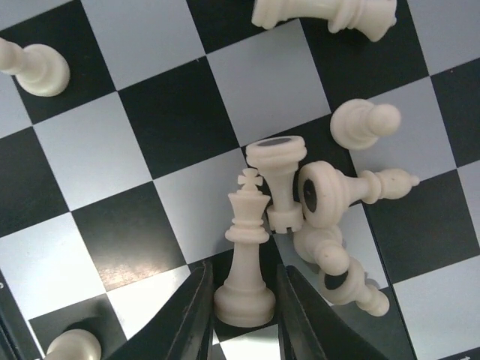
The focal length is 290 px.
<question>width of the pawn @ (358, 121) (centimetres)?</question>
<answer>Approximately 1.4 cm</answer>
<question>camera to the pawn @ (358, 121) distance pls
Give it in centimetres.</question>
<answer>Approximately 8.5 cm</answer>
